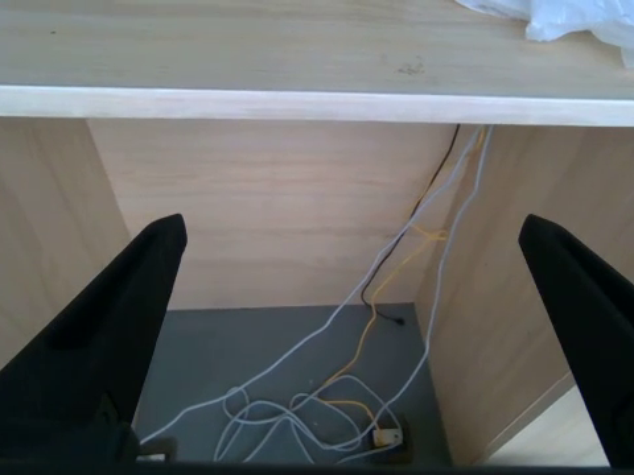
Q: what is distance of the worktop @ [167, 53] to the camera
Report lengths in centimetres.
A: 25.3 cm.
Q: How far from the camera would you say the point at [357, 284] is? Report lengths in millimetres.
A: 1180 mm.
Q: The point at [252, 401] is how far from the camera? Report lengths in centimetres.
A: 106.7 cm.
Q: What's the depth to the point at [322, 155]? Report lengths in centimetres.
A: 87.8 cm.
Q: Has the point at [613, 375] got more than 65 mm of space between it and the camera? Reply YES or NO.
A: YES.
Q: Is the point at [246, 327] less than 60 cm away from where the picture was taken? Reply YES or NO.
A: NO.
